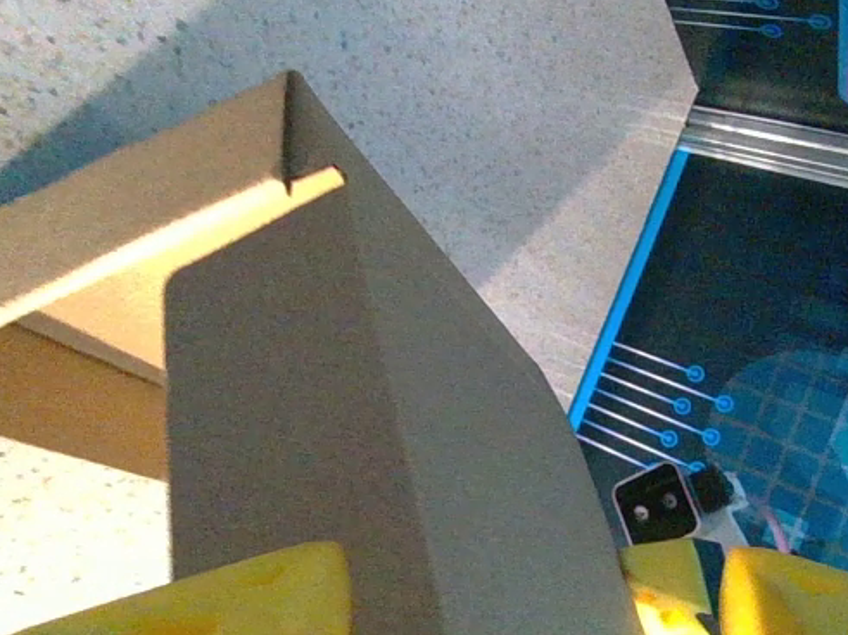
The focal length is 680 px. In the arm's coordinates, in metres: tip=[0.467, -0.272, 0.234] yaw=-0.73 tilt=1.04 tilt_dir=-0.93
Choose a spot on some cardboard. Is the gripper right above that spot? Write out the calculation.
Cardboard: pixel (318, 421)
Where the gripper would land: (3, 290)
Gap right in the picture ≈ 0.013 m
Gap up in the picture ≈ -0.009 m
Picture right, in the arm's axes = (cos(yaw), sin(yaw)) = (cos(-0.73), sin(-0.73)) = (0.745, -0.667)
Picture up, in the arm's axes = (-sin(yaw), cos(yaw)) = (0.667, 0.745)
Move = gap right · picture right + gap up · picture up = 0.013 · (0.745, -0.667) + (-0.009) · (0.667, 0.745) = (0.004, -0.015) m
New position = tip + move = (0.467, -0.272) + (0.004, -0.015) = (0.471, -0.287) m
Distance to move = √(0.004² + (-0.015)²) = 0.016 m
Lined up (within 0.02 m)? 0.016 < 0.02, so yes
